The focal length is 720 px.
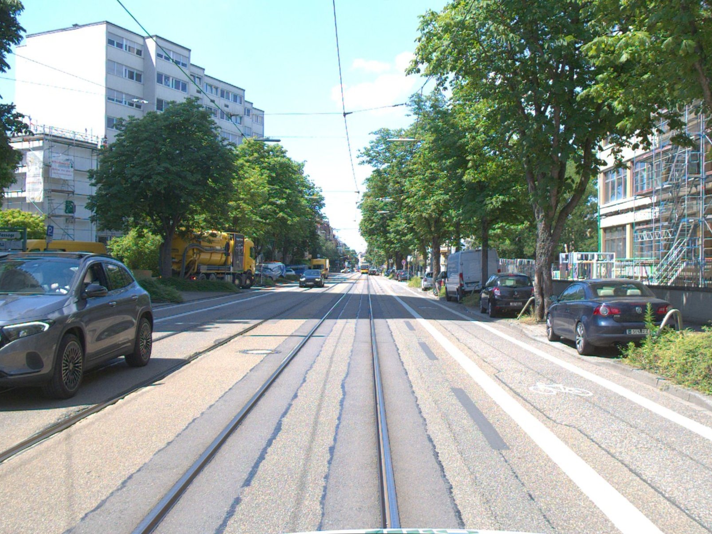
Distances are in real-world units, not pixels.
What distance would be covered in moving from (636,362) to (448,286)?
26.3 meters

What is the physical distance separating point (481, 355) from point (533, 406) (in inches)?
191

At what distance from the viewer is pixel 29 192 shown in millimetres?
59752

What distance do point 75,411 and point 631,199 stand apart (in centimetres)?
4684

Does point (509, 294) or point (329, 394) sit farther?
point (509, 294)

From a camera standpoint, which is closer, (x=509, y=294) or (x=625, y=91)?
(x=625, y=91)

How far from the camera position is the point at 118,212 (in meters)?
41.1

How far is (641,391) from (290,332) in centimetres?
914

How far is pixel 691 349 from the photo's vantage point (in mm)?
9975

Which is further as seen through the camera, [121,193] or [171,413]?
[121,193]

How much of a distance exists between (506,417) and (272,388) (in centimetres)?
306

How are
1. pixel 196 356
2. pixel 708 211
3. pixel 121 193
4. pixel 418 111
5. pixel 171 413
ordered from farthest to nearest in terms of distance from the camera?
pixel 418 111
pixel 121 193
pixel 708 211
pixel 196 356
pixel 171 413

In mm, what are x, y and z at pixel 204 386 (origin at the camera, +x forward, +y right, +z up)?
(9233, -1924, -1455)

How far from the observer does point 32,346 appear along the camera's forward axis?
27.1 ft

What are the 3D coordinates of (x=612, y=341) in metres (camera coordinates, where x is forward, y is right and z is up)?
(13.30, 4.81, -1.32)

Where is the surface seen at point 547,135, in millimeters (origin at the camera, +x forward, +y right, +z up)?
(18597, 5003, 3288)

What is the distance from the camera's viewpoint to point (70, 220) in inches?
2500

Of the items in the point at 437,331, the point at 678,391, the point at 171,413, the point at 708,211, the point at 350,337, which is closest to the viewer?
the point at 171,413

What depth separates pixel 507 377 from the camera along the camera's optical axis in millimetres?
10289

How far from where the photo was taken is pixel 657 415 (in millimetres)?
7828

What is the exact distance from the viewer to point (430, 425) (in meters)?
7.04

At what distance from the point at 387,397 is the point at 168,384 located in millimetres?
2919

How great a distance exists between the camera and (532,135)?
1844 cm
